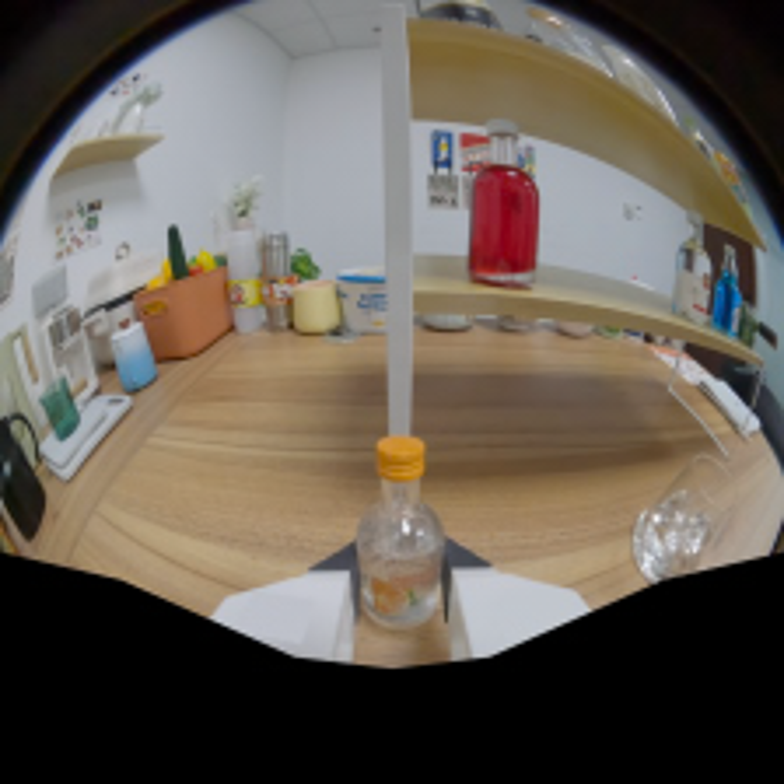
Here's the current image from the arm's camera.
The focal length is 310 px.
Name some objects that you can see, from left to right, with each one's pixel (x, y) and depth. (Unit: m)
orange storage basket: [187, 316], 0.447 m
white plastic container: [246, 299], 0.547 m
yellow ceramic canister: [316, 309], 0.526 m
white plastic container: [362, 292], 0.492 m
red glass bottle: [505, 197], 0.118 m

